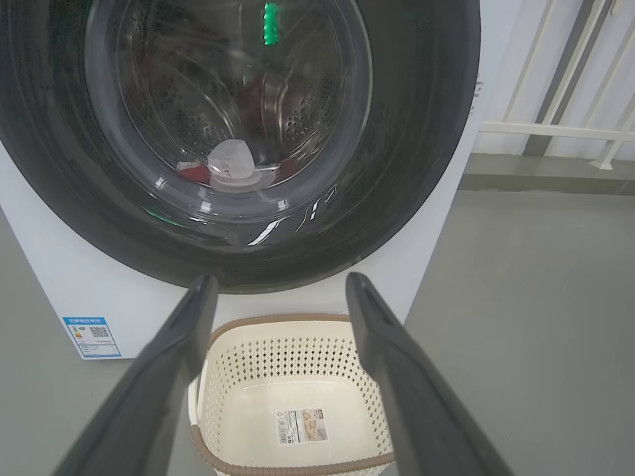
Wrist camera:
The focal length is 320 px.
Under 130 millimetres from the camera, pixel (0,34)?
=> No
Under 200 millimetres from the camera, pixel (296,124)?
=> No
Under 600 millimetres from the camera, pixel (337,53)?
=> Yes
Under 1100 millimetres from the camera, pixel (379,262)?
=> Yes
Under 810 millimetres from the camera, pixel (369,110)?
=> Yes
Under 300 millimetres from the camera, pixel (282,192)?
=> No
